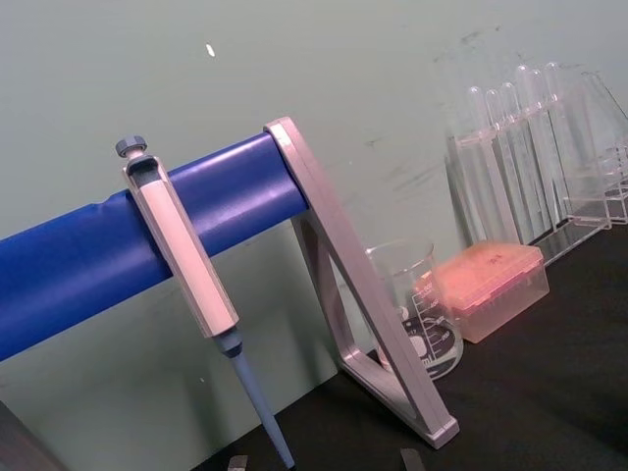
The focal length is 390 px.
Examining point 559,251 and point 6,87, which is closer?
point 6,87

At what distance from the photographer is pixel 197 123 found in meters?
0.408

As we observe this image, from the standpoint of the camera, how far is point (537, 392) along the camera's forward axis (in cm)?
32.9

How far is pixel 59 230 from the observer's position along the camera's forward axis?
241 mm

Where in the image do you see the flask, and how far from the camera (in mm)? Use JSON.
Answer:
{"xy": [417, 319], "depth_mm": 380}

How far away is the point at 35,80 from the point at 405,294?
39.9cm

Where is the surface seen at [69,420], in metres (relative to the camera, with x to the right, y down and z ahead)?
(-0.249, 0.193, 0.387)

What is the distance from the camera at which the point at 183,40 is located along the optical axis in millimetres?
395

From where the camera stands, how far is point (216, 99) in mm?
413

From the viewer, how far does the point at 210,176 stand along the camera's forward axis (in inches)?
10.67

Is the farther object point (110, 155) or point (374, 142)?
point (374, 142)

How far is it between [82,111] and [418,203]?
1.322 ft

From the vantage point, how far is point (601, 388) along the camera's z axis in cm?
30.9

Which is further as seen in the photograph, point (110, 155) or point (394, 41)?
point (394, 41)

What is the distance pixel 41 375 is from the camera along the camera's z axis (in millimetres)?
374

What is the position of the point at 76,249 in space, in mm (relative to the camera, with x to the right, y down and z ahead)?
(-151, 13, 242)

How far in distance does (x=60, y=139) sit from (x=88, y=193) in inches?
2.18

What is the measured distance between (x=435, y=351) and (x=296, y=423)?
0.557 ft
